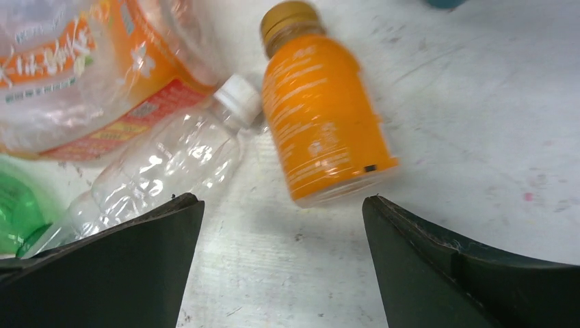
Under 5 cm from my fingertips to the small orange juice bottle at column 337, row 158? yes
Approach-axis distance from fingertips to the green bottle at column 24, row 225, please. [centimeters] around 2.1 cm
how far is the green bottle at column 24, row 225 off the gripper centerline, left or right (centimeters)? left 18.7 cm
